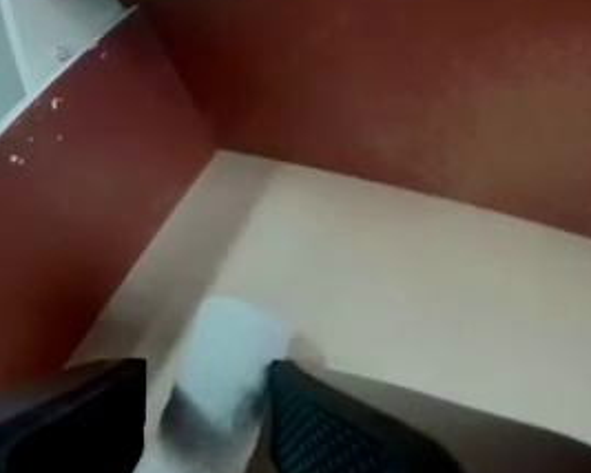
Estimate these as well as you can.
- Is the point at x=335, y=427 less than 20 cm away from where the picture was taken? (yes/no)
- Yes.
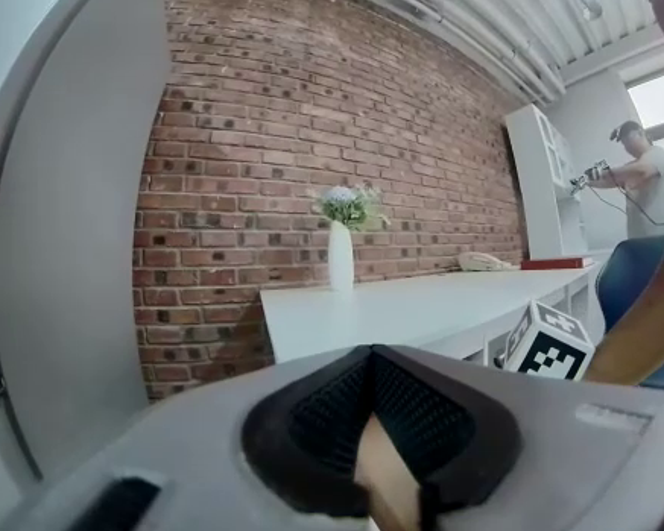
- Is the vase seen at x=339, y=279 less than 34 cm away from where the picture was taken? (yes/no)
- No.
